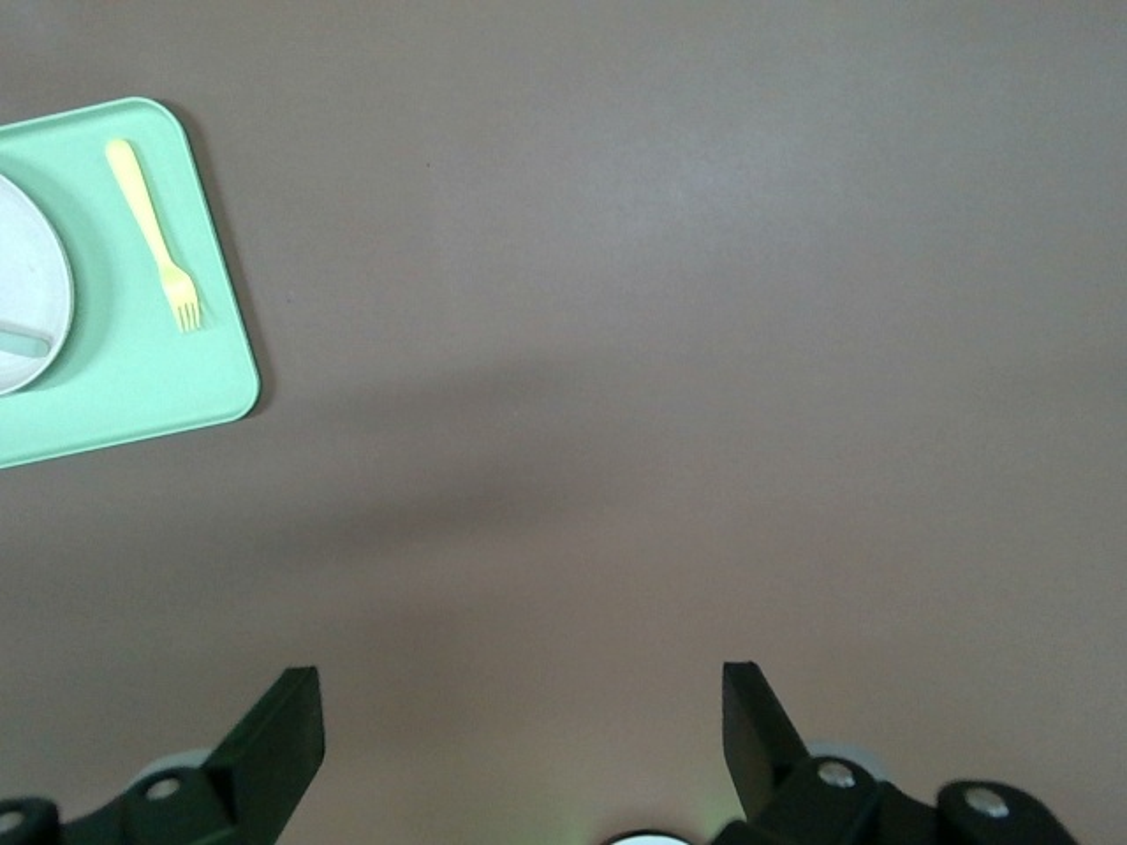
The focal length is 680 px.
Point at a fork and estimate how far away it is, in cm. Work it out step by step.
Pixel: (157, 236)
Endpoints: (116, 140), (195, 328)
Span in the image = √((195 - 116)² + (328 - 140)²) = 204 px
Physical span ≈ 15.7 cm
Distance = focal length · physical span / span in the image = 680 · 15.7 / 204 = 52.3 cm
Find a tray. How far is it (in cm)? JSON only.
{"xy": [159, 379], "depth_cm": 58.3}
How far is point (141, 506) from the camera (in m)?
0.613
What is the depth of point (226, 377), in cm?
58.2
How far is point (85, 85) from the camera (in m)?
0.538
